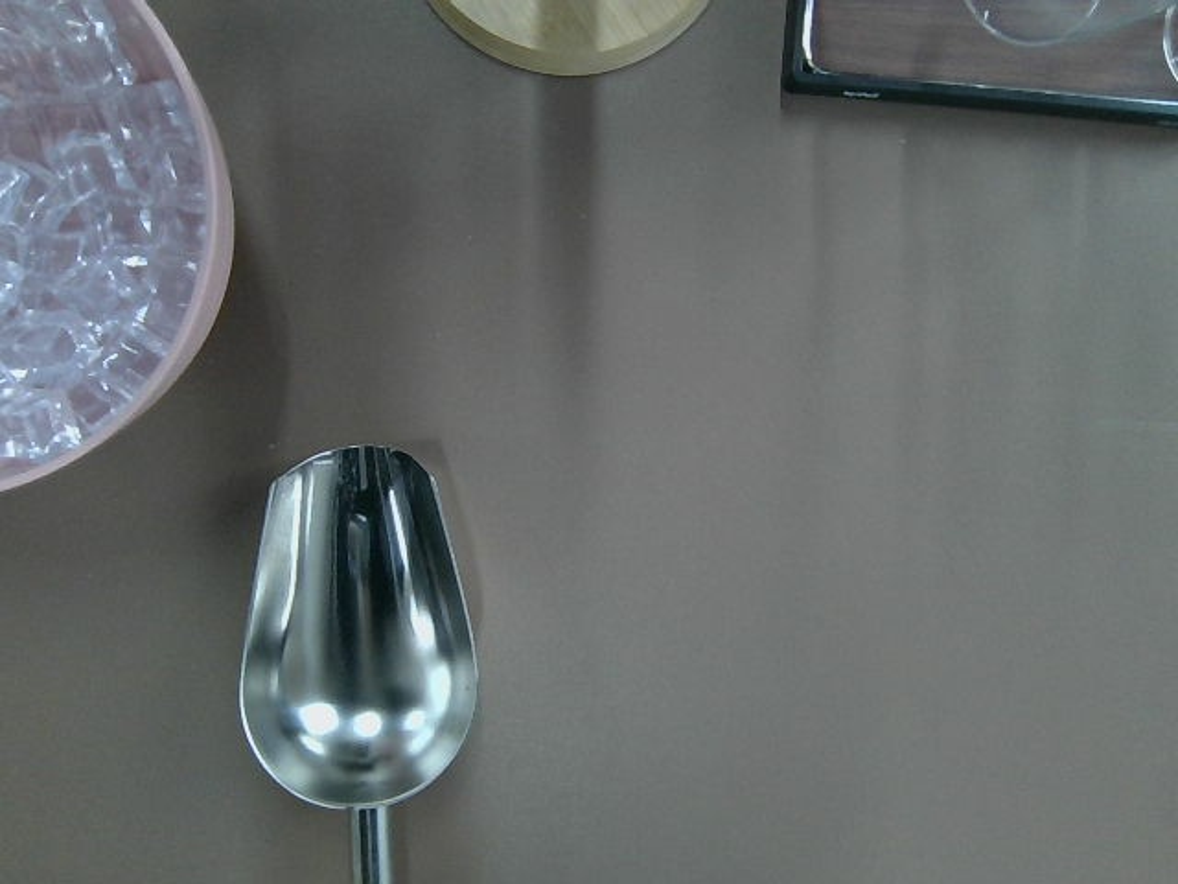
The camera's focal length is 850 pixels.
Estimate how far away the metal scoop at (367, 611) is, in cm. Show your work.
Real size ≈ 14.7 cm
Edges: (343, 807), (387, 450)
Size in the image = √((387 - 343)² + (807 - 450)²) = 360 px
Depth = focal length × real size / size in the image = 850 × 14.7 / 360 = 34.7 cm
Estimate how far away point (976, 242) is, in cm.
38.7
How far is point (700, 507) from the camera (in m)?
0.391
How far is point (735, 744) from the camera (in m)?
0.403
